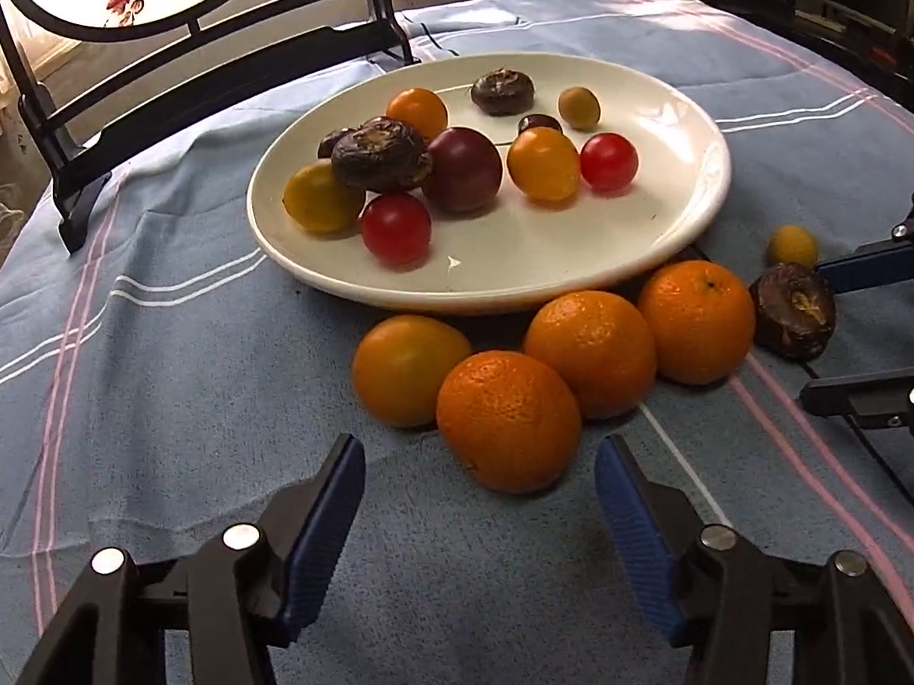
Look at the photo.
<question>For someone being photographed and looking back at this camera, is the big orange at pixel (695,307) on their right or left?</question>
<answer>left</answer>
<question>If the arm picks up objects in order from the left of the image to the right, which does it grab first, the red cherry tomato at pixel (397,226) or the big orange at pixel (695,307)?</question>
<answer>the red cherry tomato</answer>
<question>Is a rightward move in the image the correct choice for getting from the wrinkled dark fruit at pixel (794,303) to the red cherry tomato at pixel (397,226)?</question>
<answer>no</answer>
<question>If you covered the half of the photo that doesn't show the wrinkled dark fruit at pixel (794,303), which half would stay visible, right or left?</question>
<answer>right</answer>
